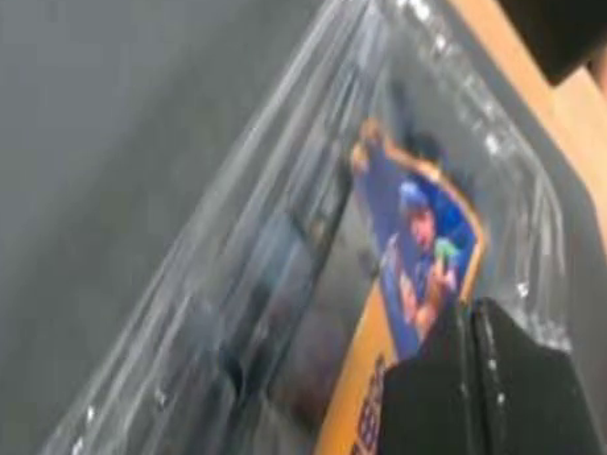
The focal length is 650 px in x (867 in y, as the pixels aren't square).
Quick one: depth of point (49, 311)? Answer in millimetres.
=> 124 millimetres.
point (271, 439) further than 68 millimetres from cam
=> Yes.
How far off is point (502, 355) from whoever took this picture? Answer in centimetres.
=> 12.3 centimetres.
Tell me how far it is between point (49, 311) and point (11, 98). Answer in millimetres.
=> 36 millimetres.
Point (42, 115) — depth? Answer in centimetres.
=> 14.2 centimetres.
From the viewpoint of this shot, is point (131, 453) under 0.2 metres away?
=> Yes.
